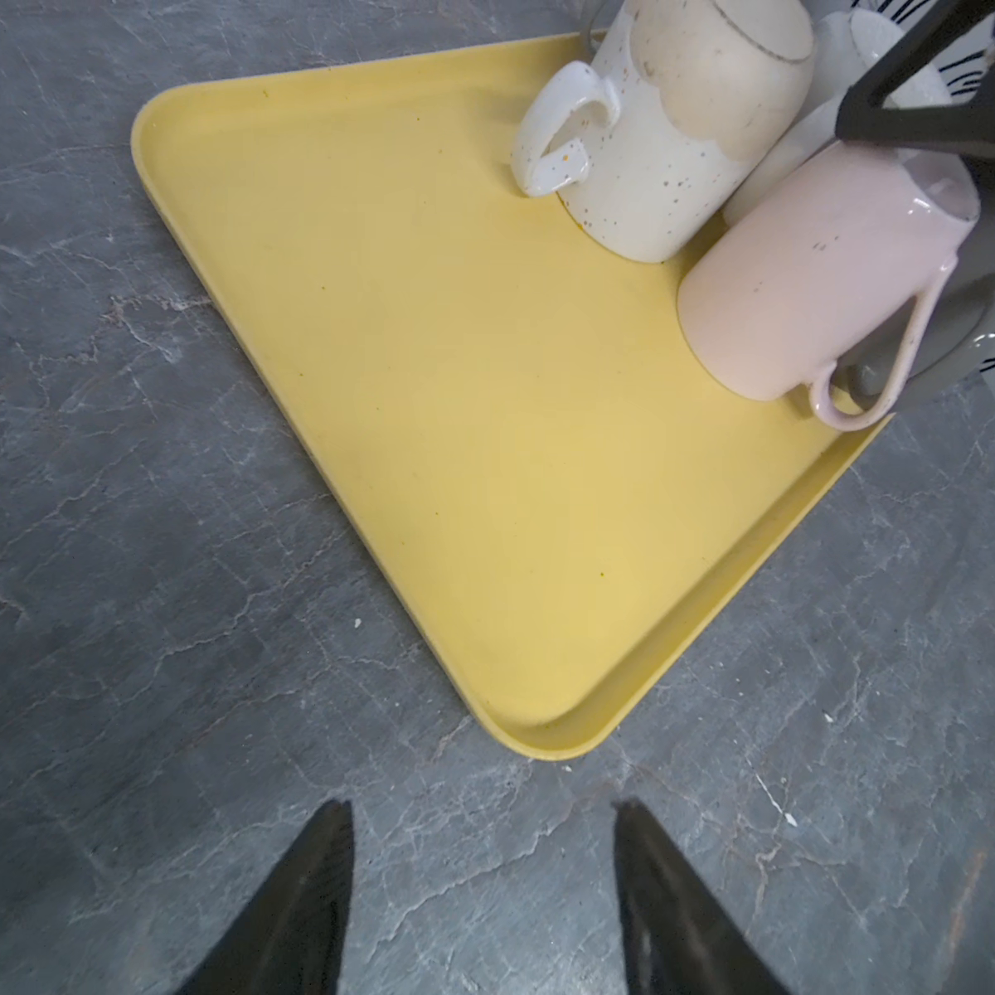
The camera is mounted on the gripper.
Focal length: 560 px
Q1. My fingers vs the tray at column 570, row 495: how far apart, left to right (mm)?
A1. 38 millimetres right

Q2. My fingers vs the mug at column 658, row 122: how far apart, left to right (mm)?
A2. 76 millimetres right

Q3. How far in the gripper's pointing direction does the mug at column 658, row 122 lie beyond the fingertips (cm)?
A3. approx. 21 centimetres

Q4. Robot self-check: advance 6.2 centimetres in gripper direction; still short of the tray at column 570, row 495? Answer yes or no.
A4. yes

